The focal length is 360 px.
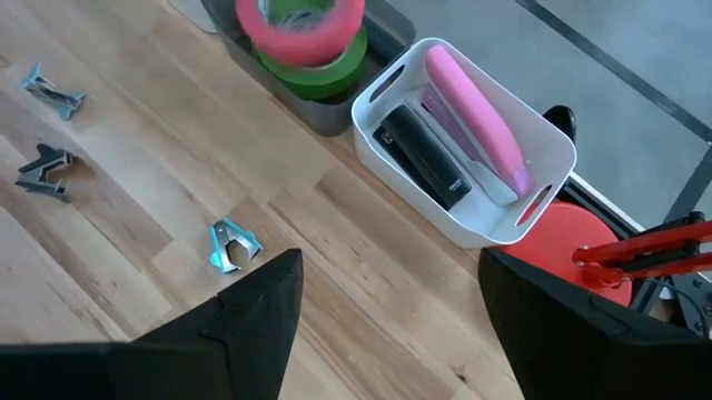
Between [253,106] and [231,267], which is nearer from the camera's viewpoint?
[231,267]

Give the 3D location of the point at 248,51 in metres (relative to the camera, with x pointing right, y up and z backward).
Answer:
(-0.119, 0.156, -0.374)

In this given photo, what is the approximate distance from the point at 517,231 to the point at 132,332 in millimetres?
368

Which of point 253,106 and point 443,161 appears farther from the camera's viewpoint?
point 253,106

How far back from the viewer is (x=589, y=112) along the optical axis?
1494 millimetres

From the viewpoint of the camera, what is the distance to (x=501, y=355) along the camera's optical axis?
0.361 m

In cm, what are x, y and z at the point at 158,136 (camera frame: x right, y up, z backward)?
(-22.3, 7.1, -39.1)

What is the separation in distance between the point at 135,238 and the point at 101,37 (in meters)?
0.251

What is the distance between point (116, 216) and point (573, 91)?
1699 millimetres

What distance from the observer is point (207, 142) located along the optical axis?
39.4 centimetres

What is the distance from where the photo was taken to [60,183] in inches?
13.86

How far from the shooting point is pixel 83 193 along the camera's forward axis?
0.364 meters

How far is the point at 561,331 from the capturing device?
0.231ft

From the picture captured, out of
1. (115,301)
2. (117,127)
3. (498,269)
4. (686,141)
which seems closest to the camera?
(498,269)

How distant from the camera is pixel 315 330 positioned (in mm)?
350

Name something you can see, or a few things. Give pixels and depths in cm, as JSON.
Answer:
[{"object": "pink stapler", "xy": [473, 111], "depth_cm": 35.3}, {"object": "black stapler", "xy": [423, 150], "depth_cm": 37.3}]

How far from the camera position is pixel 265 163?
1.294ft

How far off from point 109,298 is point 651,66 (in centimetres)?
210.5
